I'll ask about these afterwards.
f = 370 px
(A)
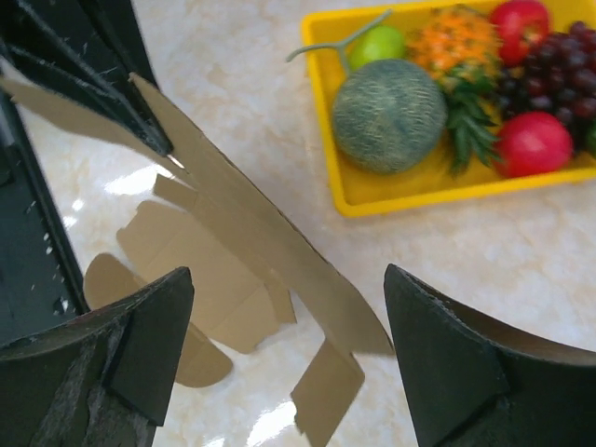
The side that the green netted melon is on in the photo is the right.
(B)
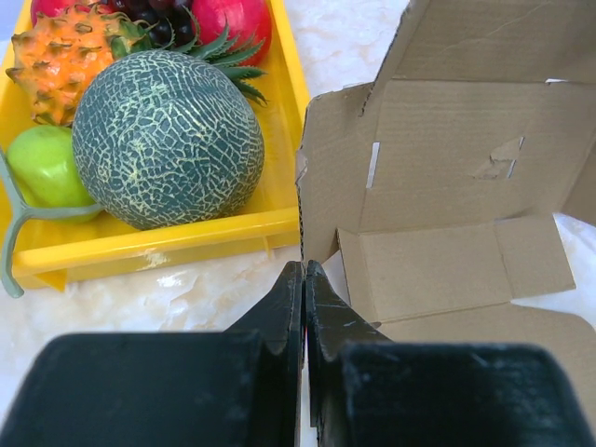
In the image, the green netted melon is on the left.
